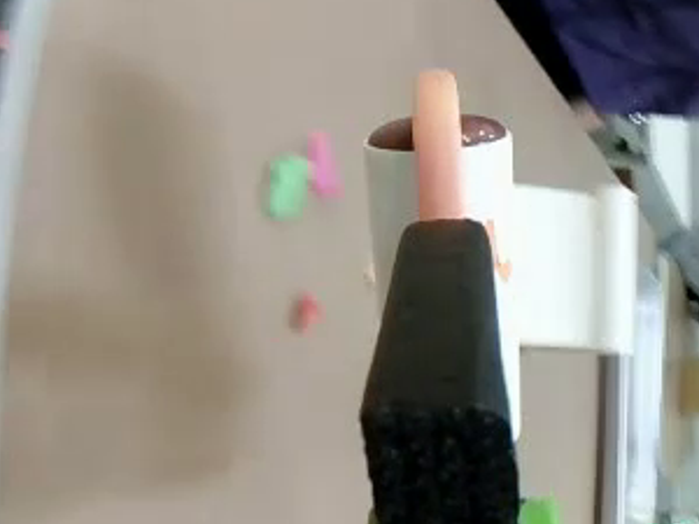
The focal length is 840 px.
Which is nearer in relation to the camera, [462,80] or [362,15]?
[362,15]

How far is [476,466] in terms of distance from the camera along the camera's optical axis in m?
0.097

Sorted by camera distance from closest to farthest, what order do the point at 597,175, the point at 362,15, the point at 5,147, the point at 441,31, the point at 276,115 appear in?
the point at 5,147, the point at 276,115, the point at 362,15, the point at 441,31, the point at 597,175

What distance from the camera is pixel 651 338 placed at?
116.3 cm

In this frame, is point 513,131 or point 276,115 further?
point 513,131

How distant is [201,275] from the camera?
0.953ft

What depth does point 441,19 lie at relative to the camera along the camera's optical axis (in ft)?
1.608

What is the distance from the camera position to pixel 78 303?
23.7cm

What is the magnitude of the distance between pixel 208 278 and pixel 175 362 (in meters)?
0.034

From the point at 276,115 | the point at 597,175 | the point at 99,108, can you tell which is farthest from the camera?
the point at 597,175

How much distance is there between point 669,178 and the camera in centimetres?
161.6

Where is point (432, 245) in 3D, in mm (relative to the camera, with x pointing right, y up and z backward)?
(14, 3, -144)

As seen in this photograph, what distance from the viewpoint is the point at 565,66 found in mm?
807

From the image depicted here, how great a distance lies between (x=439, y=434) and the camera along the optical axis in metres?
0.097

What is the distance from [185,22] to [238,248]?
84 millimetres

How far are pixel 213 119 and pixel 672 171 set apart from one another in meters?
1.544

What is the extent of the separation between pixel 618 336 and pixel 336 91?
25.7 centimetres

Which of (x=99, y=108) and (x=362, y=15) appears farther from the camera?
(x=362, y=15)

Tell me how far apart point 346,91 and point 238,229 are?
10.7cm

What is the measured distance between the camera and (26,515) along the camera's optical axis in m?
0.215

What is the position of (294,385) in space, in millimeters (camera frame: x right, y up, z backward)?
(-23, -50, -342)

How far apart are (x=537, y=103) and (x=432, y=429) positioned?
24.37 inches

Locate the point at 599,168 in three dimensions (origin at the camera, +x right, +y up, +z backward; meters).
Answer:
(0.278, 0.108, -0.911)
